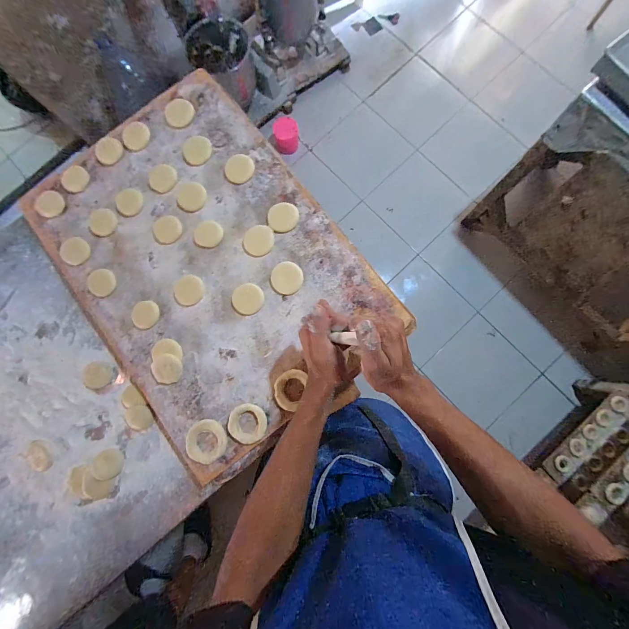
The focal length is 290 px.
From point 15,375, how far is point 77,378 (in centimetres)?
11.5

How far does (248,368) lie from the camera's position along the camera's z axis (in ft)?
1.51

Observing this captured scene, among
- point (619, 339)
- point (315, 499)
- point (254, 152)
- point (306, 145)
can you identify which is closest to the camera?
point (315, 499)

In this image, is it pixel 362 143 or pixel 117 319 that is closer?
pixel 117 319

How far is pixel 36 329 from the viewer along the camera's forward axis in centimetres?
52.9

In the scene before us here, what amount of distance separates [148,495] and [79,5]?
1933 millimetres

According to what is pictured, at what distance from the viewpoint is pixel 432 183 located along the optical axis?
147.4 centimetres

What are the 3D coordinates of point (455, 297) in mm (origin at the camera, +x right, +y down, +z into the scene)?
(680, -81, 1379)

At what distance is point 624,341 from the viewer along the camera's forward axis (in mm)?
1151

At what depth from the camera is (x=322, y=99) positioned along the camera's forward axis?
64.23 inches

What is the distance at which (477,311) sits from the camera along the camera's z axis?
4.419 ft

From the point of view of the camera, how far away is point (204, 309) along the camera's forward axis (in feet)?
1.58

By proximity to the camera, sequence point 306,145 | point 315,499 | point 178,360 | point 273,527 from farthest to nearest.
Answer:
point 306,145 > point 178,360 > point 315,499 > point 273,527

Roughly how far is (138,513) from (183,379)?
24.0cm

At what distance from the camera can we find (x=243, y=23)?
1343 millimetres

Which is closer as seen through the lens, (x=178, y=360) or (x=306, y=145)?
(x=178, y=360)

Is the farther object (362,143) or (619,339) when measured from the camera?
(362,143)

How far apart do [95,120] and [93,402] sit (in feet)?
5.57

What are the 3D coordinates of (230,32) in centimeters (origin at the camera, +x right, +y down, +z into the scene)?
(-38.8, -131.1, 132.9)

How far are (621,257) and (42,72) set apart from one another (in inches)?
104.07

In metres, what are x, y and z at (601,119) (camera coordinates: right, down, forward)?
(0.754, -0.513, 0.751)

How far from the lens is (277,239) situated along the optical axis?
0.48 metres

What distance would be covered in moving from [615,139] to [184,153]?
106.7 centimetres
